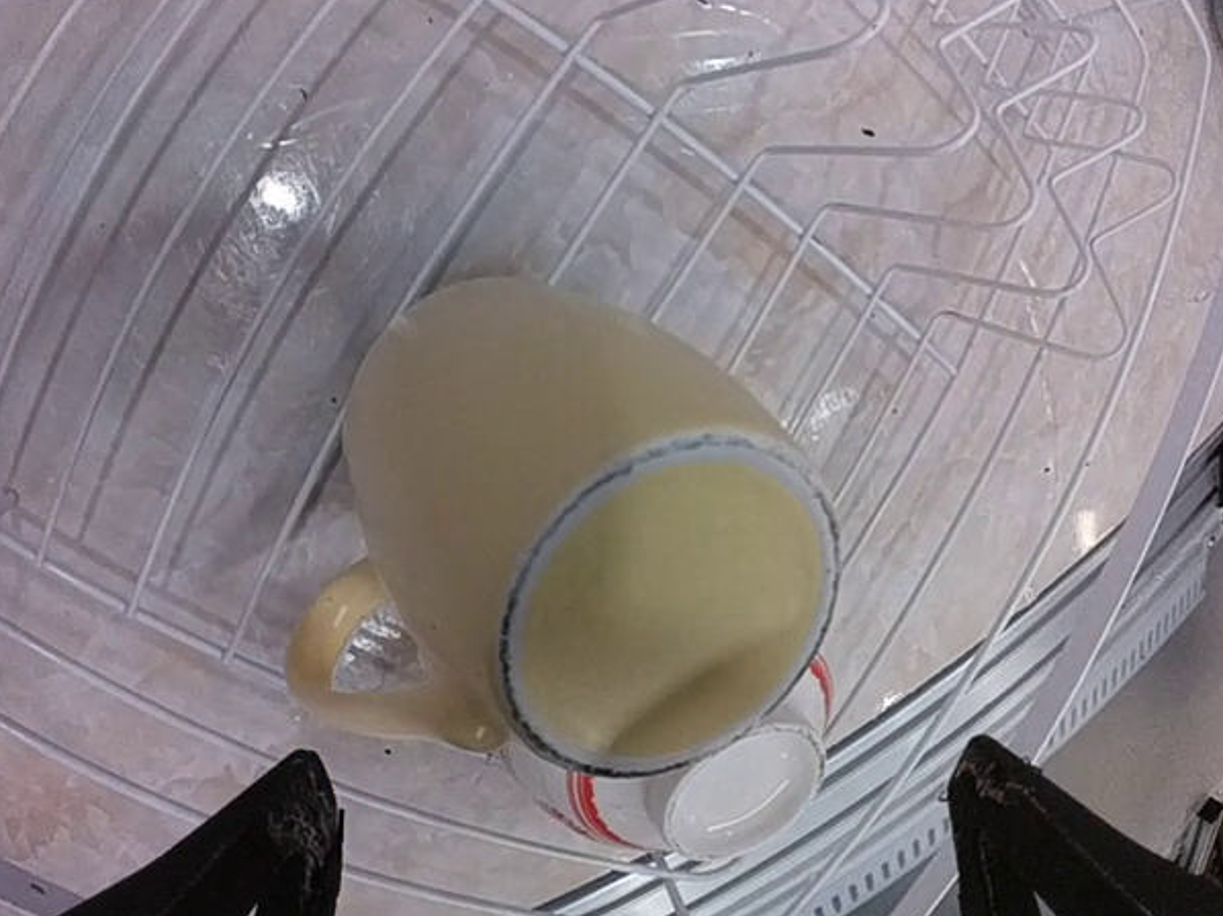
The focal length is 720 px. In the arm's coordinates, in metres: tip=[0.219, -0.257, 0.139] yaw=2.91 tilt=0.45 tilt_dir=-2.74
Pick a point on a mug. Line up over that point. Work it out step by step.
Mug: at (714, 810)
Going straight down, the gripper lands at: (626, 769)
Offset right in the picture ≈ 0.040 m
Offset up in the picture ≈ -0.060 m
Picture right, in the arm's axes = (cos(yaw), sin(yaw)) = (cos(2.91), sin(2.91)) = (-0.973, 0.230)
Picture up, in the arm's axes = (-sin(yaw), cos(yaw)) = (-0.230, -0.973)
Move = offset right × picture right + offset up × picture up = 0.040 × (-0.973, 0.230) + (-0.060) × (-0.230, -0.973) = (-0.025, 0.068) m
New position = tip + move = (0.219, -0.257) + (-0.025, 0.068) = (0.194, -0.189) m
Length of the move = √((-0.025)² + 0.068²) = 0.072 m
Lined up already (within 0.02 m)? 0.072 ≥ 0.02, so no
